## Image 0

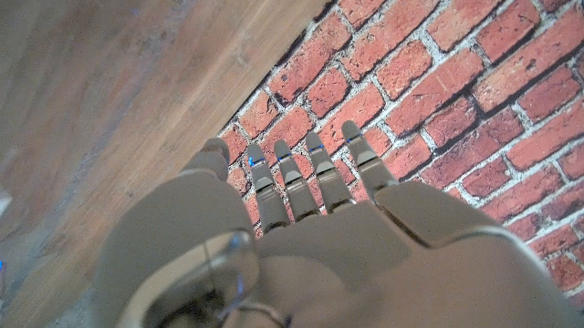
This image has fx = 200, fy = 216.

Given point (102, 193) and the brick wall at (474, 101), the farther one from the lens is the brick wall at (474, 101).
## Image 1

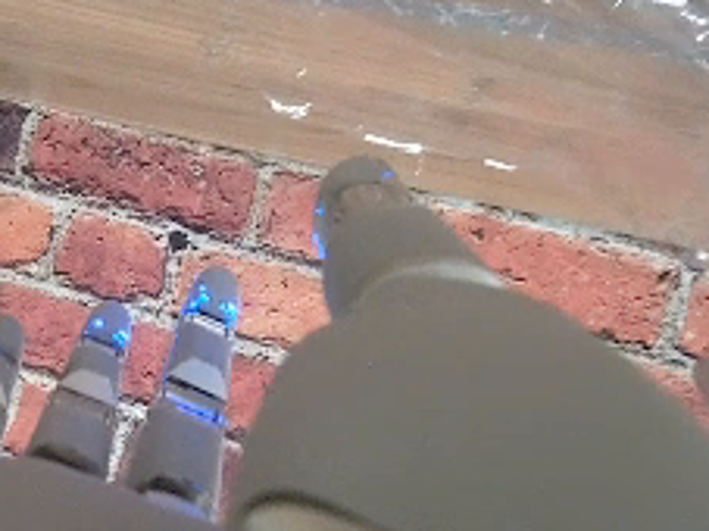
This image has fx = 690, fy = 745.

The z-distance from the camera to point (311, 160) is 54 cm.
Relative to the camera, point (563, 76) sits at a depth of 35 cm.
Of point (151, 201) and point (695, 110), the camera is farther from point (151, 201).
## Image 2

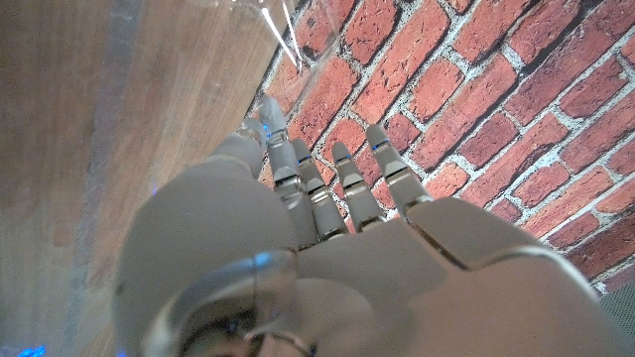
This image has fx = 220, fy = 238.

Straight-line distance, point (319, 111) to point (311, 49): 9 cm.
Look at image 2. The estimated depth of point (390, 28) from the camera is 34 cm.
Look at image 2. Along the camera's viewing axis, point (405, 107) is 38 cm out.
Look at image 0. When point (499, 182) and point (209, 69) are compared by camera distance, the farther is point (499, 182).
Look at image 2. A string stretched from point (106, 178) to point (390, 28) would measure 39 cm.
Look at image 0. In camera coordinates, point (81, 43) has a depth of 13 cm.
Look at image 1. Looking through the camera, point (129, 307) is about 53 cm away.
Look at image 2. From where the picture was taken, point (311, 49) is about 36 cm away.
